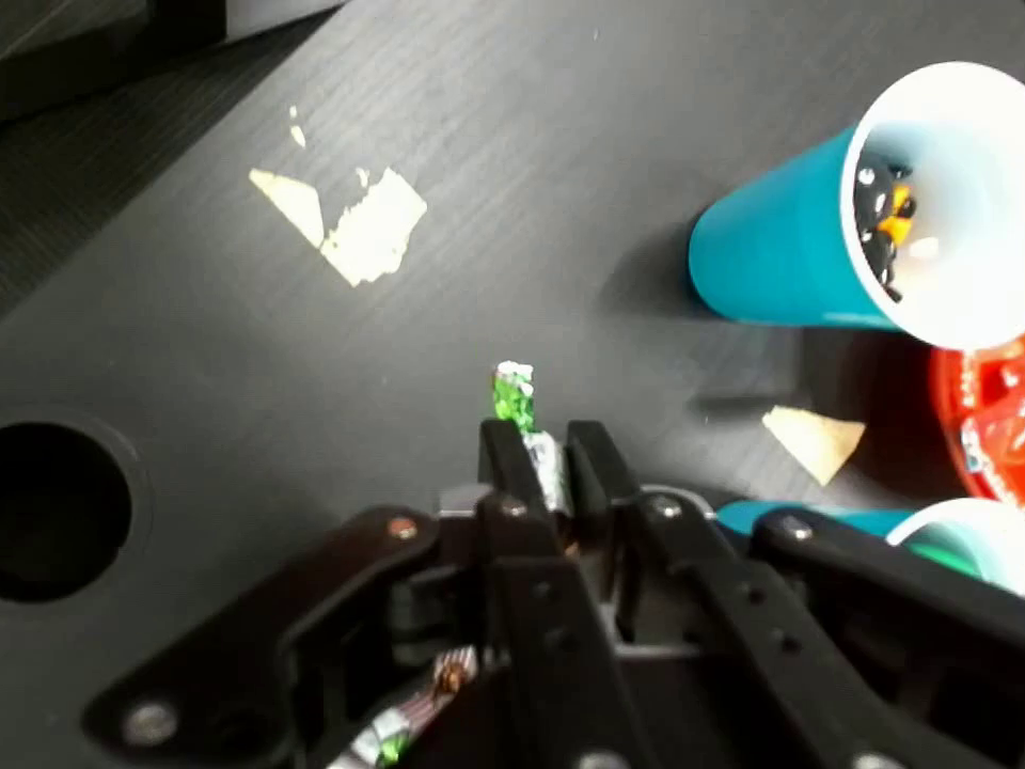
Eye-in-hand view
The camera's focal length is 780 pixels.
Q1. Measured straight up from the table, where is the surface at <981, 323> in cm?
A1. It's 9.9 centimetres up.

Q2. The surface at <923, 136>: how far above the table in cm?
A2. Its height is 8.6 centimetres.

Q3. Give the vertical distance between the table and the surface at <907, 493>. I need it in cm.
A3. Its height is 0.0 centimetres.

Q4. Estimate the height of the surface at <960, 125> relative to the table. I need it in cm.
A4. Its height is 9.9 centimetres.

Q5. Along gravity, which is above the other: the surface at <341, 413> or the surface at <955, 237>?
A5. It's the surface at <955, 237>.

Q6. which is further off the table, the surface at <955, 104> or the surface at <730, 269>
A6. It's the surface at <955, 104>.

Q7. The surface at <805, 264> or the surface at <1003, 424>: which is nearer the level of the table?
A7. The surface at <1003, 424> is lower.

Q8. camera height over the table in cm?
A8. It's 32.9 centimetres up.

